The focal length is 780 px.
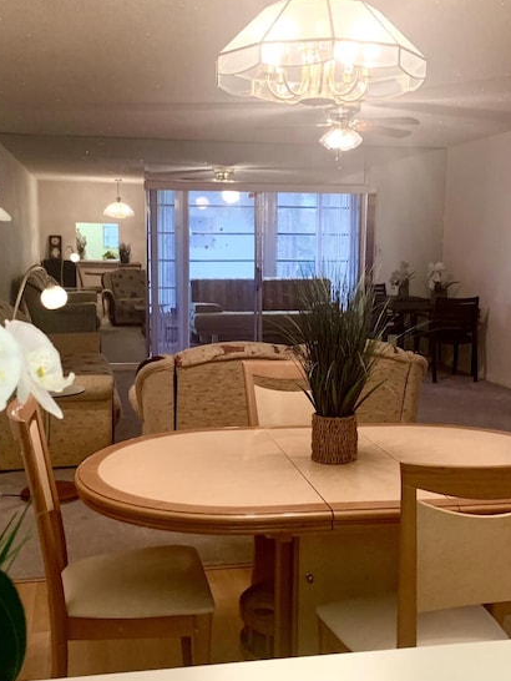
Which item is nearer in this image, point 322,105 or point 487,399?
point 322,105

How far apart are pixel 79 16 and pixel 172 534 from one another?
2.47 m

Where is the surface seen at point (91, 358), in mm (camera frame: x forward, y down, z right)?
(5937, 137, -1254)

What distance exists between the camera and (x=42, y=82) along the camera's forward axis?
515 cm

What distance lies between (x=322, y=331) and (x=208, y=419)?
5.92 ft

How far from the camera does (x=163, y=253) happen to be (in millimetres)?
8338

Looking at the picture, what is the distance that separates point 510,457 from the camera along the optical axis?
2325 millimetres

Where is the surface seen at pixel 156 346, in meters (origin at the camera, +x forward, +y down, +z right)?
(8.37, 0.06, -1.07)

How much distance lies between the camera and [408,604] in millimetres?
1585

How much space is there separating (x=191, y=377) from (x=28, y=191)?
794 cm

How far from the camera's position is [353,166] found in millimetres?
8562

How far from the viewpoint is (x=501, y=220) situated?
7.33 meters

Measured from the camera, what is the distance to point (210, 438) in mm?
2450

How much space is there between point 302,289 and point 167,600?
2.90ft

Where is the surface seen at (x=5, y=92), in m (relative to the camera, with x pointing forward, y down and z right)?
(5.48, -1.75, -1.77)

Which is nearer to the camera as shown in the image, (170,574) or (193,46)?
(170,574)

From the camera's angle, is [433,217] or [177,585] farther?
[433,217]

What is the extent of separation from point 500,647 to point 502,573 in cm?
66

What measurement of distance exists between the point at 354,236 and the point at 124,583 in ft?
24.0

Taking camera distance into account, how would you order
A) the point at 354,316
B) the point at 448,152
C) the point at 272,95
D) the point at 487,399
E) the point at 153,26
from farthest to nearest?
the point at 448,152 > the point at 487,399 > the point at 153,26 > the point at 272,95 > the point at 354,316

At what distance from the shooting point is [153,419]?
3.76 meters

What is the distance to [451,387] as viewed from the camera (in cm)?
716

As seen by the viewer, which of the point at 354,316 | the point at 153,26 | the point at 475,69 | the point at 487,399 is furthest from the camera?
the point at 487,399
